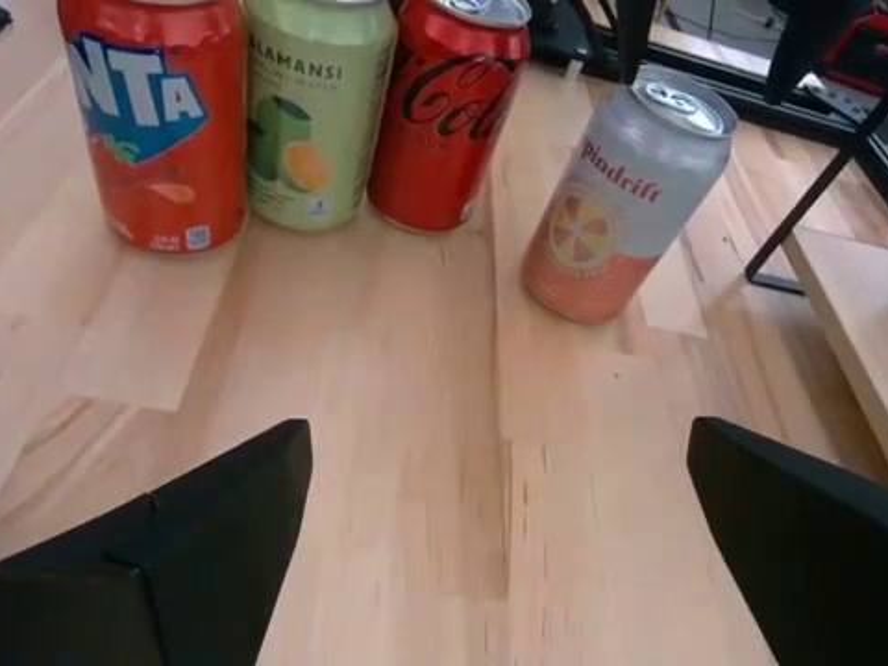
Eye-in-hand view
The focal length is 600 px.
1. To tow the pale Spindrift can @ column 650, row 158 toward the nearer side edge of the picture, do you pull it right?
yes
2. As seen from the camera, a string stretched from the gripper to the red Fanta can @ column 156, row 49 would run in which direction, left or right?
left
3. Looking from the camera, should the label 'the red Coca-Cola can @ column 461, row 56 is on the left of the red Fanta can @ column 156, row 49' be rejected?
yes
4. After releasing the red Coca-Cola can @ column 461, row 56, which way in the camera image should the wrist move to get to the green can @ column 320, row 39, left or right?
left
